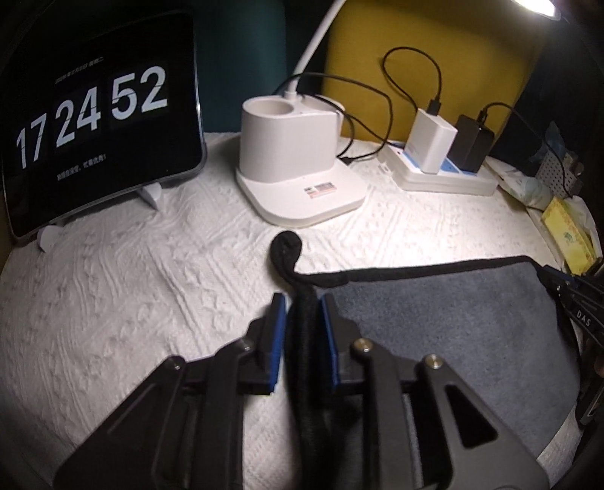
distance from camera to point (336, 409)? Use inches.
Somewhere near 3.6 inches.
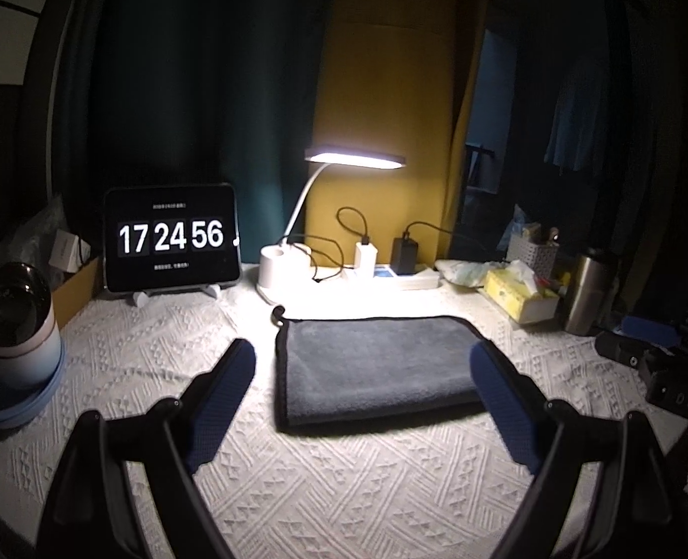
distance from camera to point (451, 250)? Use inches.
Somewhere near 27.6 inches.
